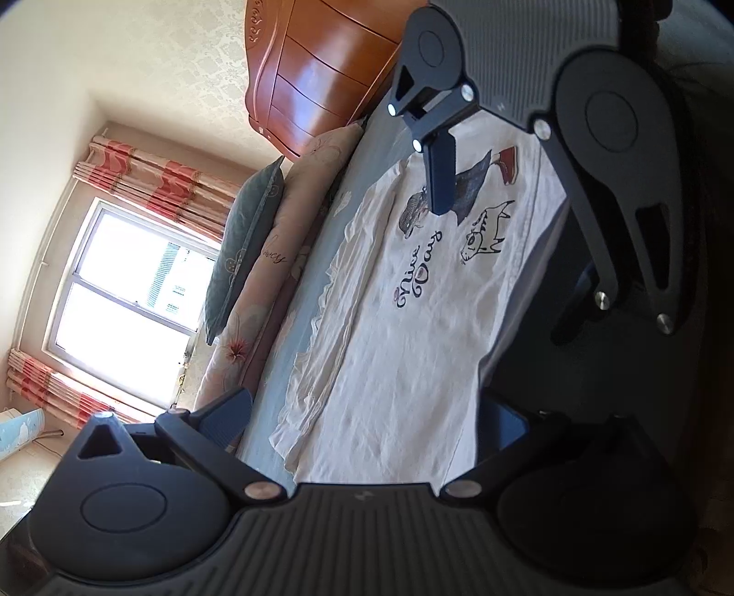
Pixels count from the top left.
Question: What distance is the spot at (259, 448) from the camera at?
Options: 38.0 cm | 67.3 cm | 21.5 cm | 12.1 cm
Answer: 67.3 cm

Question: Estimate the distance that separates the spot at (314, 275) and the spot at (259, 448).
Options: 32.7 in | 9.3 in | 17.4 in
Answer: 17.4 in

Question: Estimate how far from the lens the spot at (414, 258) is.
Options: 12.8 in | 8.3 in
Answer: 12.8 in

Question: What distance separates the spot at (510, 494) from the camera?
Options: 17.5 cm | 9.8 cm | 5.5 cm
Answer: 5.5 cm

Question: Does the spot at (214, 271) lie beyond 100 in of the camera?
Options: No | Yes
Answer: No

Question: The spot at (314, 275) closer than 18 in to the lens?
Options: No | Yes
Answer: No

